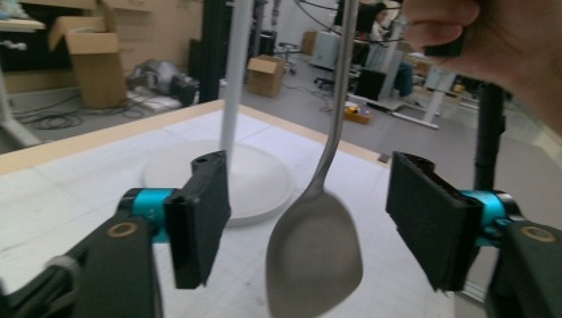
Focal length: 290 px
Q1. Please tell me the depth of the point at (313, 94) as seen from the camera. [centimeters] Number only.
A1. 358.2

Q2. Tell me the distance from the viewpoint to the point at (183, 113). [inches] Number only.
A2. 25.5

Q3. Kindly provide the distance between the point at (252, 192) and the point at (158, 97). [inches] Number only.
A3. 94.2

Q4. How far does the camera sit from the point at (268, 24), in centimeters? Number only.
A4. 416.7

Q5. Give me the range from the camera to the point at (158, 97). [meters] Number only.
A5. 2.469

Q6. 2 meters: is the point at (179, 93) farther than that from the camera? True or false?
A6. True

